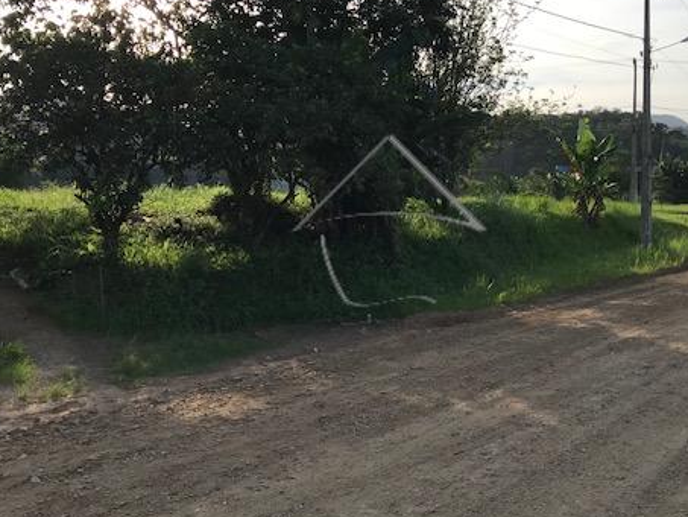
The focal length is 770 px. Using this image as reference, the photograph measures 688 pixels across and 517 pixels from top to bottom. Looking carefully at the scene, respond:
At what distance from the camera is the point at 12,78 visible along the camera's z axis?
32.1ft

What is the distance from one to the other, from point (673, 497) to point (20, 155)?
9044mm

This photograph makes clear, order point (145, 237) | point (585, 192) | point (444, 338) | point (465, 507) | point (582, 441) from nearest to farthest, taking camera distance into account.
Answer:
point (465, 507) → point (582, 441) → point (444, 338) → point (145, 237) → point (585, 192)

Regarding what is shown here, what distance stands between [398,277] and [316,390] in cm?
583

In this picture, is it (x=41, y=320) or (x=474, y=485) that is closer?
(x=474, y=485)

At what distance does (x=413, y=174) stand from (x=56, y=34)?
578 cm

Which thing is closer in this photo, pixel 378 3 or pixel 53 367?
pixel 53 367

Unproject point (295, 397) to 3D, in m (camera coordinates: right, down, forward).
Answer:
(-0.43, 1.23, 6.91)

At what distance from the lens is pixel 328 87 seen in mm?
10566

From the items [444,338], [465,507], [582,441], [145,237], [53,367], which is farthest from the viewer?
[145,237]

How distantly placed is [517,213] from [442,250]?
18.2ft

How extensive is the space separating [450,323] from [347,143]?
307 cm

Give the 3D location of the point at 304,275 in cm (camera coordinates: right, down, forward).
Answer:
(-58, 26, 1154)

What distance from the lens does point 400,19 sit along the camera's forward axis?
12.4 metres

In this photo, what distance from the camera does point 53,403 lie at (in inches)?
269

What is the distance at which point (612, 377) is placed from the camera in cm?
731

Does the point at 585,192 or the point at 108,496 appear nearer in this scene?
the point at 108,496

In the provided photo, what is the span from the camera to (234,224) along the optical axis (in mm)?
13071

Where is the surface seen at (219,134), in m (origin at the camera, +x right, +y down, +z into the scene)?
(-1.63, -1.63, 10.11)

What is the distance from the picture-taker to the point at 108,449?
5627mm

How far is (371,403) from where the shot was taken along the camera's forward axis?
661 cm

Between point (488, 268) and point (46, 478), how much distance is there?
37.7 ft

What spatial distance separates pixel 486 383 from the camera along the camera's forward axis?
23.4 ft
